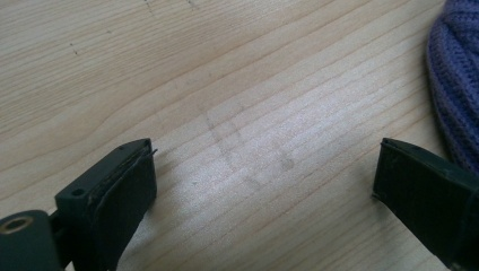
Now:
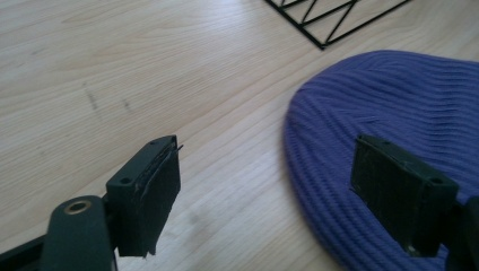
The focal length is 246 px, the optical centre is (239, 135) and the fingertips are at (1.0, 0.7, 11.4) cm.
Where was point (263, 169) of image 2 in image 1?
[392, 101]
